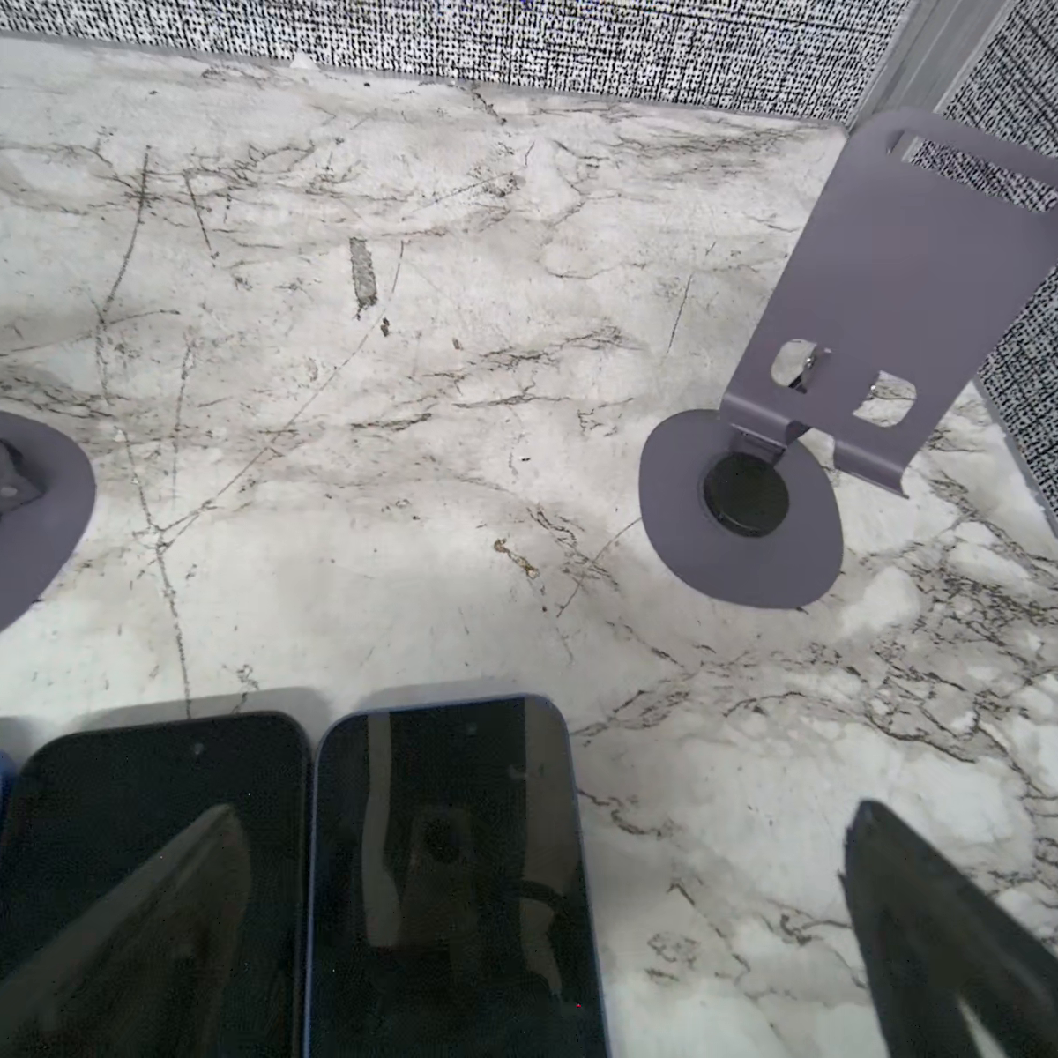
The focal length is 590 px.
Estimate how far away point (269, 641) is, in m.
0.183
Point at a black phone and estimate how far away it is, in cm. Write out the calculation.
Pixel: (452, 949)
Opposite edges: (311, 877), (584, 877)
Span in the image = 584 − 311 = 273 px
Actual span ≈ 7.0 cm
Depth = focal length × actual span ÷ span in the image = 590 × 7.0 ÷ 273 = 15.1 cm
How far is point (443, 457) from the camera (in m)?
0.223
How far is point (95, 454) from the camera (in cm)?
20.3
